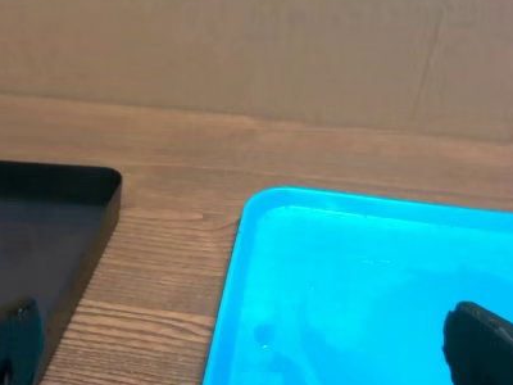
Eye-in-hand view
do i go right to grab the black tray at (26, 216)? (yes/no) no
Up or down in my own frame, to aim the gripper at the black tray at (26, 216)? down
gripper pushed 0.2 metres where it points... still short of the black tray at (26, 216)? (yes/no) yes
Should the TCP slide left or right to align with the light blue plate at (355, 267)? right
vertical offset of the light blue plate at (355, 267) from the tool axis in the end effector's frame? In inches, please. 6.1 inches down
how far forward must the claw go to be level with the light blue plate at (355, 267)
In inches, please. 8.3 inches
